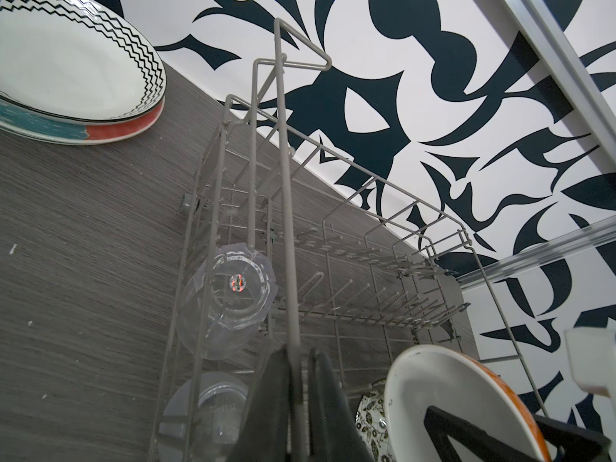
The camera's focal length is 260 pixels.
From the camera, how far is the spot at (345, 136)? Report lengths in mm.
~559 mm
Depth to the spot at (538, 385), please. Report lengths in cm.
~61.2 cm
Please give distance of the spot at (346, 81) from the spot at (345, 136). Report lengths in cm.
~10.5 cm
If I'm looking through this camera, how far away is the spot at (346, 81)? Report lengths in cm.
~48.3 cm
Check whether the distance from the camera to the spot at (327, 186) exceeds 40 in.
no
